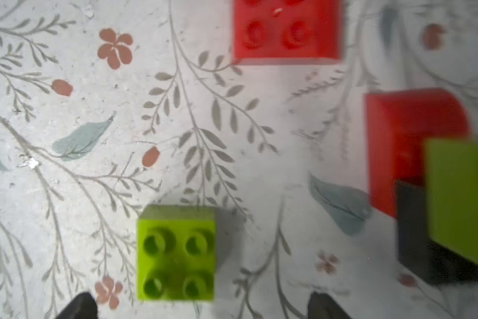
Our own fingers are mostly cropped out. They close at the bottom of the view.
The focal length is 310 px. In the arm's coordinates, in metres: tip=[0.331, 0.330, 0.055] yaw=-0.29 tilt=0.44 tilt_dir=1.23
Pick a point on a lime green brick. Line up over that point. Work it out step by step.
Lime green brick: at (175, 230)
Where the gripper would land: (206, 270)
Error right in the picture ≈ -0.013 m
Error up in the picture ≈ 0.015 m
Picture right, in the arm's axes = (cos(yaw), sin(yaw)) = (cos(-0.29), sin(-0.29)) = (0.958, -0.286)
Picture up, in the arm's axes = (-sin(yaw), cos(yaw)) = (0.286, 0.958)
Move = error right × picture right + error up × picture up = -0.013 × (0.958, -0.286) + 0.015 × (0.286, 0.958) = (-0.008, 0.018) m
Goal = tip + move = (0.331, 0.330) + (-0.008, 0.018) = (0.323, 0.348) m
Distance to move = √((-0.008)² + 0.018²) = 0.01970 m
Lined up before moving (within 0.02 m)? 0.01970 < 0.02, so yes
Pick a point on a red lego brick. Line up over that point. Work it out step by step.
Red lego brick: at (285, 0)
Where the gripper would land: (206, 270)
Error right in the picture ≈ 0.030 m
Error up in the picture ≈ 0.100 m
Picture right, in the arm's axes = (cos(yaw), sin(yaw)) = (cos(-0.29), sin(-0.29)) = (0.958, -0.286)
Picture up, in the arm's axes = (-sin(yaw), cos(yaw)) = (0.286, 0.958)
Move = error right × picture right + error up × picture up = 0.030 × (0.958, -0.286) + 0.100 × (0.286, 0.958) = (0.057, 0.087) m
Goal = tip + move = (0.331, 0.330) + (0.057, 0.087) = (0.388, 0.417) m
Distance to move = √(0.057² + 0.087²) = 0.104 m
Lined up before moving (within 0.02 m)? 0.104 ≥ 0.02, so no
